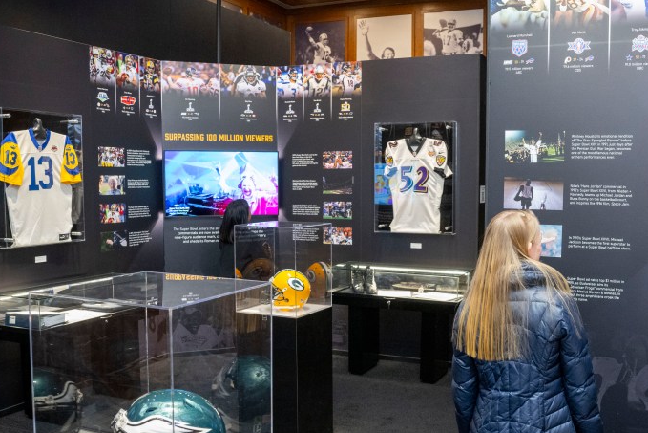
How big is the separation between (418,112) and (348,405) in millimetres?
2908

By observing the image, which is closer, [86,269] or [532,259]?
[532,259]

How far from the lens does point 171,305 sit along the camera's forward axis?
195 centimetres

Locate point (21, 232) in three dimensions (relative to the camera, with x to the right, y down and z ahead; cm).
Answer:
(-236, 13, 560)

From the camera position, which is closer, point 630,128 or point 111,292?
point 111,292

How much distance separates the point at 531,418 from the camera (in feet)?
7.35

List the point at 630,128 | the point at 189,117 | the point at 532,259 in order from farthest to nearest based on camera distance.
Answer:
1. the point at 189,117
2. the point at 630,128
3. the point at 532,259

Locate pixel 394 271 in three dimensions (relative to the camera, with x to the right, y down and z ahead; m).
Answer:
(0.67, 0.52, 6.37)

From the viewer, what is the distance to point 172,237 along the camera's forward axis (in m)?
6.96

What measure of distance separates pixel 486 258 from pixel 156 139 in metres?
5.12

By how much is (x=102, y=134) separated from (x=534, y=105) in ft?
13.4

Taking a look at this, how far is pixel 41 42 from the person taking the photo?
581cm

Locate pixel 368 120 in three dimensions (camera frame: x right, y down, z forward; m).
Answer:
(0.46, -0.97, 6.97)

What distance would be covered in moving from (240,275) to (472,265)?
2.66m

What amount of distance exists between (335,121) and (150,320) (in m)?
5.36

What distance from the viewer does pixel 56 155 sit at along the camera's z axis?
5.85m

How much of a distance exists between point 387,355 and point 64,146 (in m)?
3.65

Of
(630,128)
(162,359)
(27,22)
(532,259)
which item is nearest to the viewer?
(162,359)

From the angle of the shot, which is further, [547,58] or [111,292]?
[547,58]

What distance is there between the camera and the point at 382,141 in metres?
6.82

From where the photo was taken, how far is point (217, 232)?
706 centimetres

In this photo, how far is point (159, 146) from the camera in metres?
6.91

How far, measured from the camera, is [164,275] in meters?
2.38
